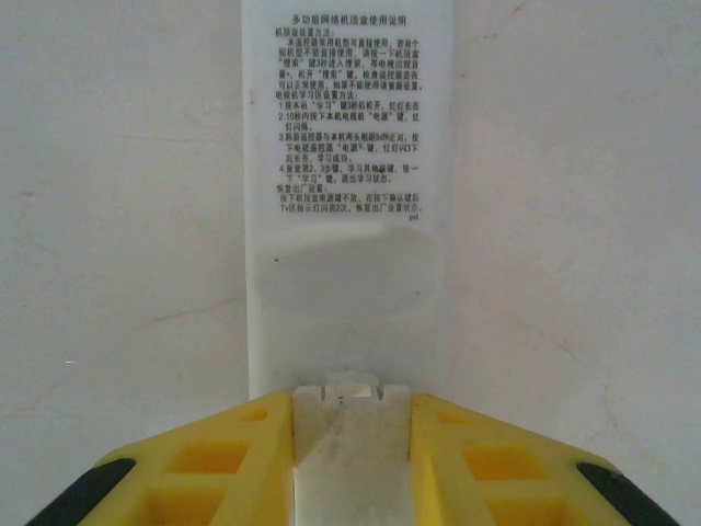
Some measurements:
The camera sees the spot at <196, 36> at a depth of 10.7 cm.
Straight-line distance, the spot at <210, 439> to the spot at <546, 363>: 9.2 cm.
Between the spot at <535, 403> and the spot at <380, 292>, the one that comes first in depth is the spot at <380, 292>.
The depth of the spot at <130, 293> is 11.3 cm.
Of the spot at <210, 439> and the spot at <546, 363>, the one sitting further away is the spot at <546, 363>.
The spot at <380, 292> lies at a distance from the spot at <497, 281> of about 3.8 cm.
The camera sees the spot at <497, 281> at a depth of 11.7 cm.
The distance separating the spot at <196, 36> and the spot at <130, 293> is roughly 6.8 cm.
